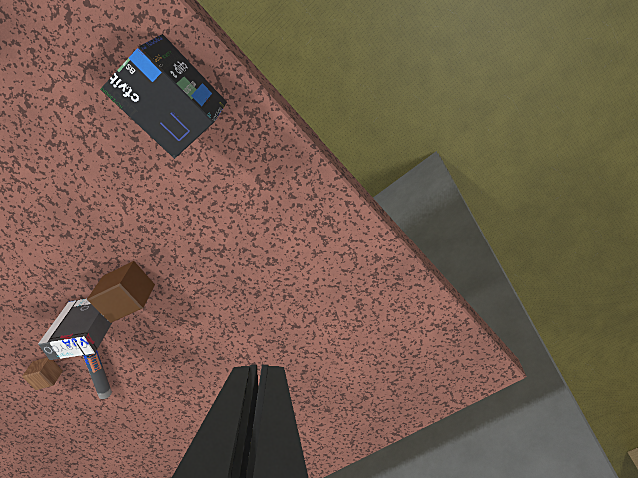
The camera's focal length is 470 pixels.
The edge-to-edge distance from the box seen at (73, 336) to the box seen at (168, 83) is 0.188 m.
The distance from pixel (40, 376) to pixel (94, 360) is 0.056 m.
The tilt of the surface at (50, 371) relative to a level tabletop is 90 deg.
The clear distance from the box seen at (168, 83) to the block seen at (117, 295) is 0.138 m.
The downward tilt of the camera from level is 58 deg.
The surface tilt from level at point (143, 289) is 90 deg.
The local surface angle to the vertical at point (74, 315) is 0 deg.
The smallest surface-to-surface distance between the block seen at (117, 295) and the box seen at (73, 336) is 0.009 m.
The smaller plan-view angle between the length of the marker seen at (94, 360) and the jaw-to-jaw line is 88 deg.
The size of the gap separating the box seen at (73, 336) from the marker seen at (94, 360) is 0.011 m.
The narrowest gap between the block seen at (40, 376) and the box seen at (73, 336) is 0.070 m.
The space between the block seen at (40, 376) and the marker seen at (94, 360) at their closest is 0.034 m.
